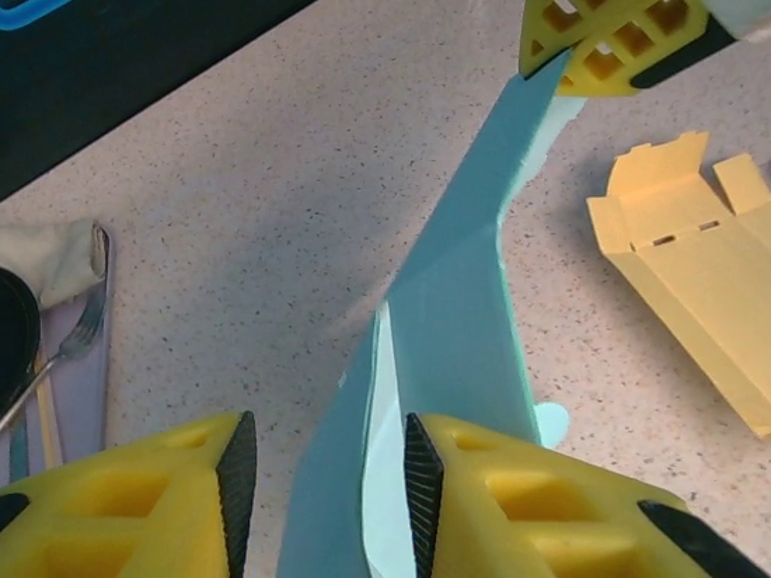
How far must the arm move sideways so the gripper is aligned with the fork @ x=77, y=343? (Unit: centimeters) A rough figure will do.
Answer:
21 to the left
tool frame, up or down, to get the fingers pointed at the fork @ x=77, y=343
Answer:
down
